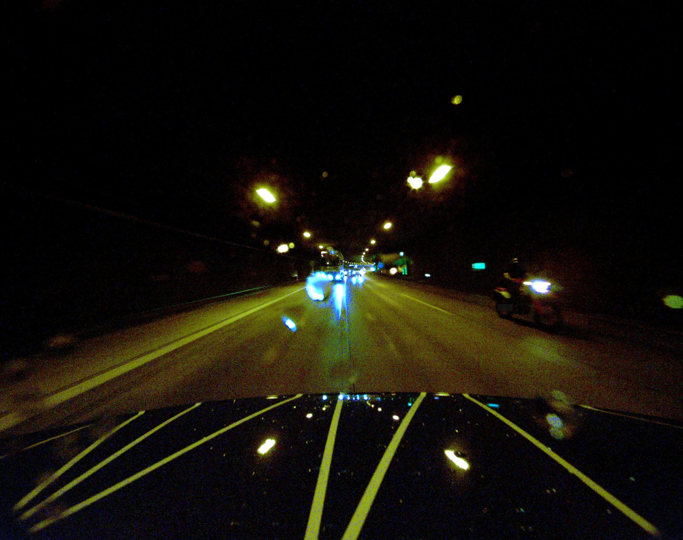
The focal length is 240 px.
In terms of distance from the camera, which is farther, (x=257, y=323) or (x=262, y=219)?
(x=262, y=219)

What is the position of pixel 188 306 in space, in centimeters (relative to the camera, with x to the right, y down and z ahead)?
(-736, 159, 1142)

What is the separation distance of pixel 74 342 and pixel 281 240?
19.2 metres

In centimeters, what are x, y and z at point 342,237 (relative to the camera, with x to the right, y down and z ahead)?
(-7, -362, 2483)

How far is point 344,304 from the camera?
11839 mm

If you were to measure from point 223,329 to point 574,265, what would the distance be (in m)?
12.4

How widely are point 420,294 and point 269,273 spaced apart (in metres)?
15.0

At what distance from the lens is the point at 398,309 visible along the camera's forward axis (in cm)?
982

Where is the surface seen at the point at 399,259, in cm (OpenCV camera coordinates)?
(907, -211, 3821)

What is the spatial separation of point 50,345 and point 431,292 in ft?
56.0

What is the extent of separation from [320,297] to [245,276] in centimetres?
711

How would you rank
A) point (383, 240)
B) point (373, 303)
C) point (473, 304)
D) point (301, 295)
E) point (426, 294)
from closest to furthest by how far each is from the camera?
1. point (473, 304)
2. point (373, 303)
3. point (426, 294)
4. point (301, 295)
5. point (383, 240)

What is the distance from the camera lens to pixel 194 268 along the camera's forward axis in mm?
12182

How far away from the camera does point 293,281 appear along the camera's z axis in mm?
34049

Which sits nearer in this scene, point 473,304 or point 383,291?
point 473,304

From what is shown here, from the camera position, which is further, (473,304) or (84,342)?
(473,304)

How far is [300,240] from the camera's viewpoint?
1006 inches

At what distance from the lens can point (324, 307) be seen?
10.9 m

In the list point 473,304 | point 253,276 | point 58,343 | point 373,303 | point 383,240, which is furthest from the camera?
point 383,240

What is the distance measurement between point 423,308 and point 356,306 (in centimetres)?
293

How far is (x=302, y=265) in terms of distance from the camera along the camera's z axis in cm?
4075

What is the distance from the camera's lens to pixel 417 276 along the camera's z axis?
28.7 metres

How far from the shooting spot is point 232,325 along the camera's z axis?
7583mm
